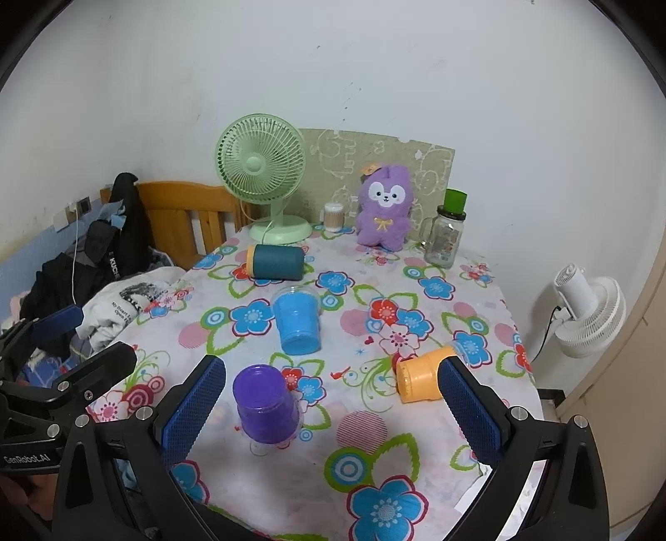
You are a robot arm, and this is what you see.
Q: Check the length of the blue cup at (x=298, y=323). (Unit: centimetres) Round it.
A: 9 centimetres.
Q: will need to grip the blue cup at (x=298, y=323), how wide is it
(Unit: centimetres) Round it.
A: 6 centimetres.
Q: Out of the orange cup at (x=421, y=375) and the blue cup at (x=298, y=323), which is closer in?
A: The orange cup.
